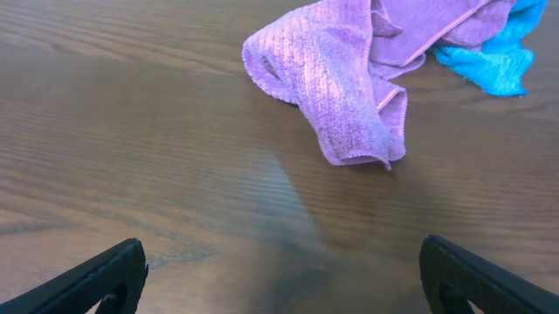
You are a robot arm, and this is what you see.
- how far do I still have to push forward to be even with the blue cloth at 493,66
A: 5.3 cm B: 23.6 cm C: 11.2 cm D: 49.7 cm
- B
- The purple cloth at 323,58: nearer than 40 cm to the end effector's fingertips?
A: No B: Yes
- B
- Horizontal and vertical move so the jaws point at the blue cloth at 493,66?
A: 22.6 cm left and 3.4 cm up B: 22.6 cm right and 3.4 cm up C: 22.6 cm right and 3.4 cm down D: 22.6 cm left and 3.4 cm down
- B
